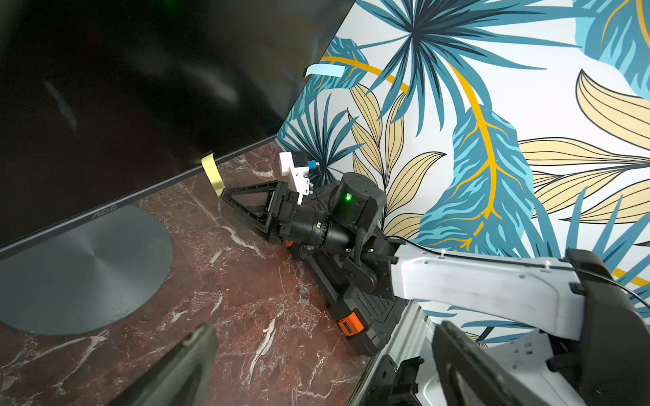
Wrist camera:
the pale yellow sticky note at column 208, row 164 offset from gripper (L/R): Left by 17.4 cm.
vertical end effector jog to the pale blue sticky note at column 326, row 69 in wrist frame: Up by 10.1 cm.
the pale blue sticky note at column 326, row 69 horizontal offset from tool tip: Right by 0.3 cm.
